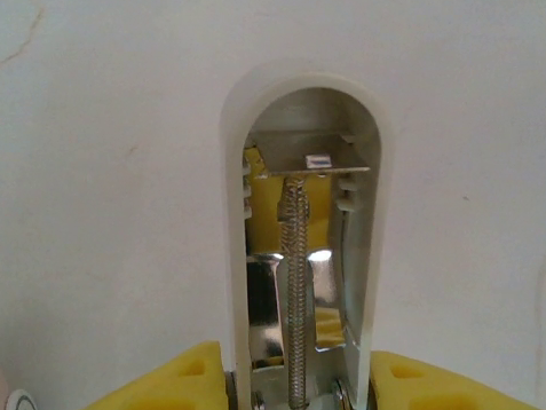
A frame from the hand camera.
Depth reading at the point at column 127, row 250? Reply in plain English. Approximately 17.3 cm.
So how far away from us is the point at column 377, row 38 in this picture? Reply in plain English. It's 22.7 cm away.
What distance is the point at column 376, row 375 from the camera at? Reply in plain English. About 7.9 cm.
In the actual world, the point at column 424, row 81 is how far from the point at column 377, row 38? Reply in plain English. Somewhere around 3.3 cm.
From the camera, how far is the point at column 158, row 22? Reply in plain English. Looks like 20.4 cm.
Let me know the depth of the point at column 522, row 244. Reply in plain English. Close to 20.9 cm.
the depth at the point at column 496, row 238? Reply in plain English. It's 20.7 cm away.
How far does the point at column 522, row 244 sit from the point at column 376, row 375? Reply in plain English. About 16.5 cm.
